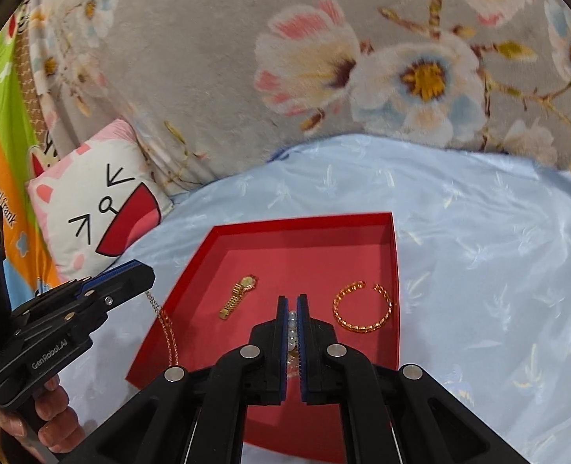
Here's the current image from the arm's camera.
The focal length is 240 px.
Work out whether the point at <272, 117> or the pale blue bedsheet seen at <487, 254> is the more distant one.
point at <272, 117>

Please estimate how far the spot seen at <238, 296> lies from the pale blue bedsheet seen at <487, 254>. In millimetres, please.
303

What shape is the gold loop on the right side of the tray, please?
A rounded, open ring.

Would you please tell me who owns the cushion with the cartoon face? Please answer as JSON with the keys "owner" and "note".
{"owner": null, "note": "I'm sorry, but the photo can't show who owns the cushion."}

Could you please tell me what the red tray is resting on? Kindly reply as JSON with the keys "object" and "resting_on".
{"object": "red tray", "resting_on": "pale blue bedsheet"}

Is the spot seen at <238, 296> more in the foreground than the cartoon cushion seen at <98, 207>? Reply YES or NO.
YES.

